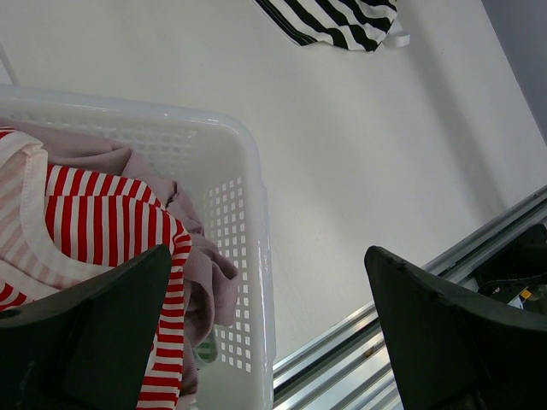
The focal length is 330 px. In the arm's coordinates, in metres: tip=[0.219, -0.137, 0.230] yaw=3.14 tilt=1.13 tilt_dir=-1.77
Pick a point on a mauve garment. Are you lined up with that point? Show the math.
Mauve garment: at (211, 277)
Spot straight below the gripper: (211, 264)
Offset right in the image ≈ 0.001 m
Offset up in the image ≈ -0.010 m
Image right, in the arm's axes = (cos(yaw), sin(yaw)) = (cos(3.14), sin(3.14)) = (-1.000, 0.002)
Image up, in the arm's axes = (-sin(yaw), cos(yaw)) = (-0.002, -1.000)
Move = offset right × image right + offset up × image up = 0.001 × (-1.000, 0.002) + (-0.010) × (-0.002, -1.000) = (-0.001, 0.010) m
Goal = tip + move = (0.219, -0.137) + (-0.001, 0.010) = (0.218, -0.127) m
Length of the move = √((-0.001)² + 0.010²) = 0.010 m
Lined up (within 0.02 m)? 0.010 < 0.02, so yes
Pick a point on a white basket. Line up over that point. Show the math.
White basket: at (200, 149)
Spot straight below the gripper: (211, 264)
Offset right in the image ≈ -0.010 m
Offset up in the image ≈ 0.102 m
Image right, in the arm's axes = (cos(yaw), sin(yaw)) = (cos(3.14), sin(3.14)) = (-1.000, 0.002)
Image up, in the arm's axes = (-sin(yaw), cos(yaw)) = (-0.002, -1.000)
Move = offset right × image right + offset up × image up = -0.010 × (-1.000, 0.002) + 0.102 × (-0.002, -1.000) = (0.010, -0.102) m
Goal = tip + move = (0.219, -0.137) + (0.010, -0.102) = (0.229, -0.239) m
Length of the move = √(0.010² + (-0.102)²) = 0.102 m
Lined up before the move (within 0.02 m)? 0.102 ≥ 0.02, so no
